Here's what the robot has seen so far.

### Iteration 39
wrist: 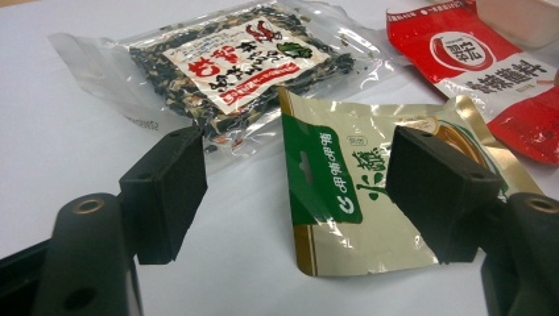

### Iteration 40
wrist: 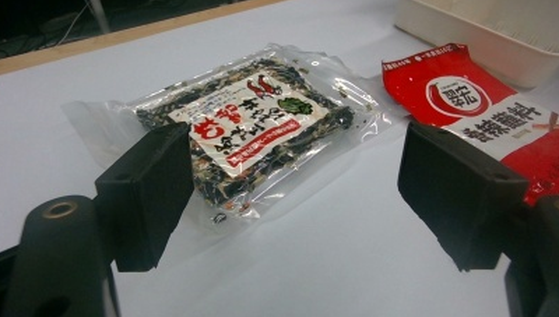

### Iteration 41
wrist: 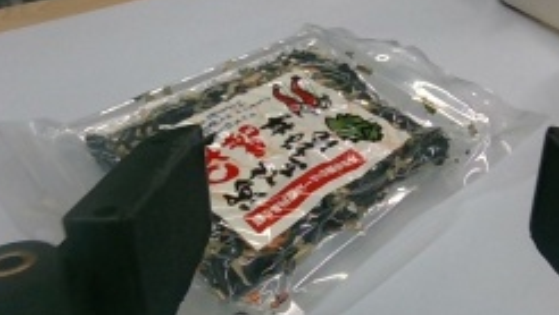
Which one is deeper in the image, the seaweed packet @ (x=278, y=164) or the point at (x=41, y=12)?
the point at (x=41, y=12)
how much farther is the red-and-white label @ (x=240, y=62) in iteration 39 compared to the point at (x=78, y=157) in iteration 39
54 mm
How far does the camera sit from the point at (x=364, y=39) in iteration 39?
293 mm
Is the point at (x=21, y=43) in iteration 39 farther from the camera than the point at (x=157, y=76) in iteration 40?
no
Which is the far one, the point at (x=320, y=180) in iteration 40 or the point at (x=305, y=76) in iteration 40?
the point at (x=305, y=76) in iteration 40
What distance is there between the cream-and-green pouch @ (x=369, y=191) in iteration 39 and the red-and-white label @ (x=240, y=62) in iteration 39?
155 mm
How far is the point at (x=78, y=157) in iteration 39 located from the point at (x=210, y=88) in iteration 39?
106 mm
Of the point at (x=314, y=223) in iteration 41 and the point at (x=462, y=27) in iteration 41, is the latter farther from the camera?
yes
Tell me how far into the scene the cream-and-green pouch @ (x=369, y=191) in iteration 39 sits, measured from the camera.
193 mm
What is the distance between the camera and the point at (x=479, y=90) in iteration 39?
259 mm
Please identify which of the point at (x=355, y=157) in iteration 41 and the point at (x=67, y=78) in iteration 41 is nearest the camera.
the point at (x=355, y=157) in iteration 41
